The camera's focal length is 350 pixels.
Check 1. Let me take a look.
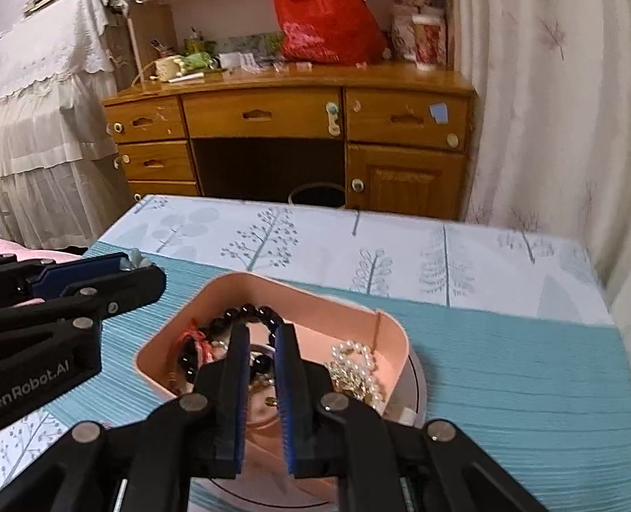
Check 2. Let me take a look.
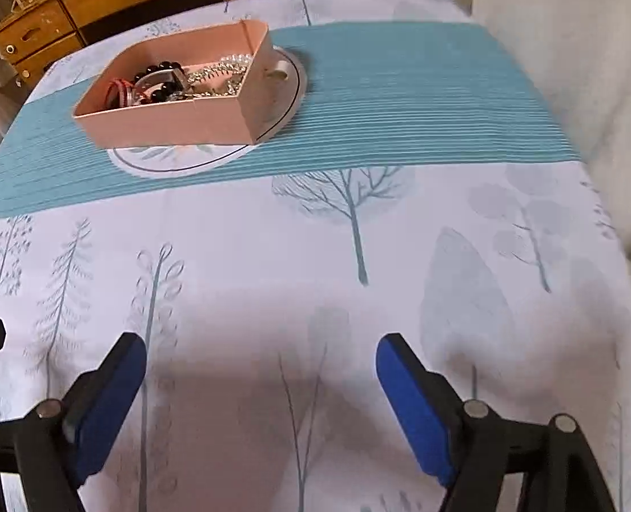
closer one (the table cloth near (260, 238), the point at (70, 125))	the table cloth near (260, 238)
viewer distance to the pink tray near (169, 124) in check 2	10 inches
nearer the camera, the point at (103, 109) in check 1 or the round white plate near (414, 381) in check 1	the round white plate near (414, 381) in check 1
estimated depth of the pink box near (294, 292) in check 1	11 inches
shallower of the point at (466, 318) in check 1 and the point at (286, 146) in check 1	the point at (466, 318) in check 1
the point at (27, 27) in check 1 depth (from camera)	36 inches
